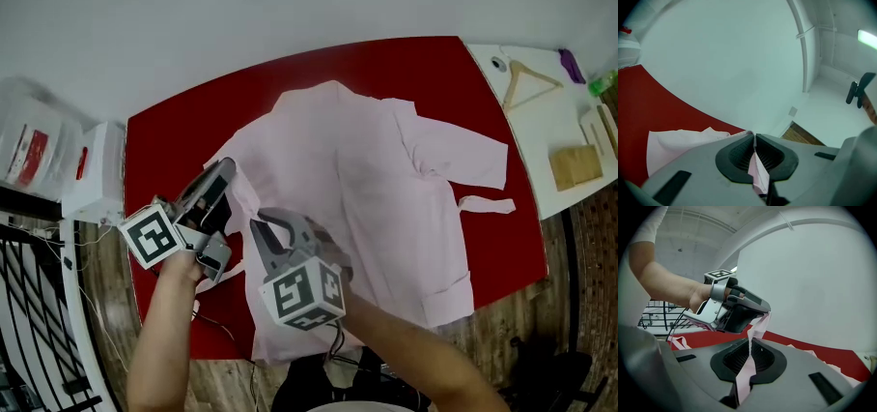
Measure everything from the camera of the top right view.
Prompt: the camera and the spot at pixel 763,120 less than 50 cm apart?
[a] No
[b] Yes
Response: [a] No

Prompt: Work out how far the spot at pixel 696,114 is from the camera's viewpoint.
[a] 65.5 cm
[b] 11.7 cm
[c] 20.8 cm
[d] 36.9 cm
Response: [d] 36.9 cm

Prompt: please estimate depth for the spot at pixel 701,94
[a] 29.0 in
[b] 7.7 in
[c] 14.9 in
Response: [c] 14.9 in

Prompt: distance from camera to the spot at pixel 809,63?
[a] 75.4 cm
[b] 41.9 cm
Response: [a] 75.4 cm

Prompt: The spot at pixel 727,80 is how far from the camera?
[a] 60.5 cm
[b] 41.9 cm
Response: [b] 41.9 cm

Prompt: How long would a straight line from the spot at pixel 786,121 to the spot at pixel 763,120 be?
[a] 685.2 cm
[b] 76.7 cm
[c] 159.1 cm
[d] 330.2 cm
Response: [b] 76.7 cm

